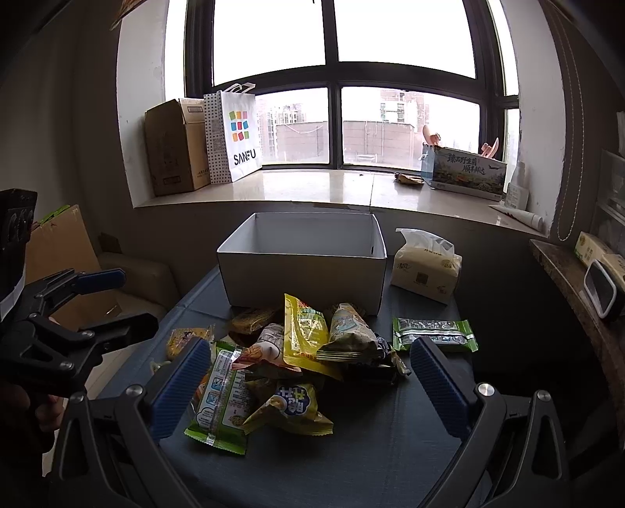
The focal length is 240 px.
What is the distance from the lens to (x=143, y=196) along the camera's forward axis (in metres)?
0.826

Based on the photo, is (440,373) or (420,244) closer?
(440,373)

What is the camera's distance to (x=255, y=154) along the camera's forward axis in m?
1.059

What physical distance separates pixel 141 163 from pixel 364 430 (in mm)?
1144

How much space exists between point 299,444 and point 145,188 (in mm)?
1077

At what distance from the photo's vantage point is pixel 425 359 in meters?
0.093

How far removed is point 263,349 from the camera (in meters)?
0.260

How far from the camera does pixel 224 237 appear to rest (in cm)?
72.5

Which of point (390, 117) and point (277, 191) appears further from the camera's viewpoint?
point (390, 117)

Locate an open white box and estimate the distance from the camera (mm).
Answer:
(305,262), 385 mm

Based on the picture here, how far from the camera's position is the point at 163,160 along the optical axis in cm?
78.2

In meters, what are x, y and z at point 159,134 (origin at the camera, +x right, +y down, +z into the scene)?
(-0.601, -0.551, 0.717)

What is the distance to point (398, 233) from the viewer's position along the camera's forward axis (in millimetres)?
568

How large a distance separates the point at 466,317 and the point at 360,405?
54.0 cm

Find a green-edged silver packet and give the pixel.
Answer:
(434, 334)

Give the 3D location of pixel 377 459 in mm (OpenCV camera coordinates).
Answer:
(81, 222, 209)

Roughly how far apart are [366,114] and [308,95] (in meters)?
0.288

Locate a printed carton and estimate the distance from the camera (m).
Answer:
[465,168], 0.662 m

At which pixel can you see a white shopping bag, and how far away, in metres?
(238, 137), 0.901 metres

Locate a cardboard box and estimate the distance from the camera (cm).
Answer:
(172, 145), 74.1 cm

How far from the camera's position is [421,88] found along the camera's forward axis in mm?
733

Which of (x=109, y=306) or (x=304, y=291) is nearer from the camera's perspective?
(x=304, y=291)

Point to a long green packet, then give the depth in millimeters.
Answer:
[221, 403], 257 millimeters
